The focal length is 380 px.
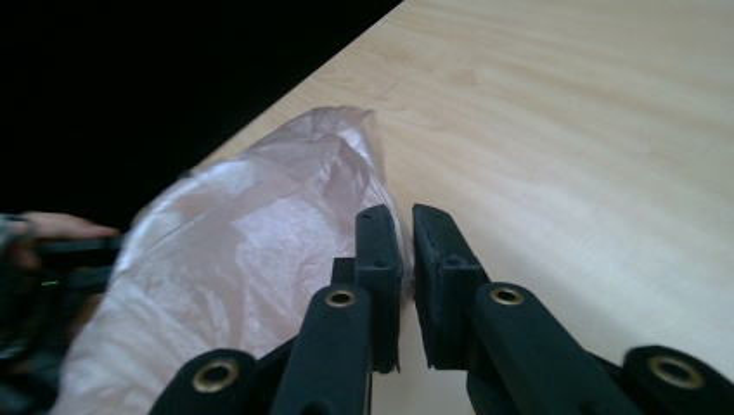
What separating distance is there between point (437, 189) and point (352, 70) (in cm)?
26.5

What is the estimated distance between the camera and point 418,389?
0.237 meters

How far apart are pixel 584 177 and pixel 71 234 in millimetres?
344

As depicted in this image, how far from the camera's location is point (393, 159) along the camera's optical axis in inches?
14.53

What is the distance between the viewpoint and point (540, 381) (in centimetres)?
4.8

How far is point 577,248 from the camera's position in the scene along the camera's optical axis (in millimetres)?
245

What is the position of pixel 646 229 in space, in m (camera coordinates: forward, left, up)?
(0.234, -0.175, -0.014)

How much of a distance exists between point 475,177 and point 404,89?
16.8 centimetres

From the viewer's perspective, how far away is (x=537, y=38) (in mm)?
382

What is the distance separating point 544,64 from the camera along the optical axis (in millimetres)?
356

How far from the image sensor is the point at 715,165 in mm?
238

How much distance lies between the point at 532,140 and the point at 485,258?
0.114 metres

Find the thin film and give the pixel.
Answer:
(251, 251)

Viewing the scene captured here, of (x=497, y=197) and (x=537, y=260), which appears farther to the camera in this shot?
(x=497, y=197)

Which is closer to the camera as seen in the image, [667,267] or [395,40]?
[667,267]

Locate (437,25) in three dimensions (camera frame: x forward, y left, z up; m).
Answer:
(0.485, -0.091, 0.236)

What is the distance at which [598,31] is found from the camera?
0.351m
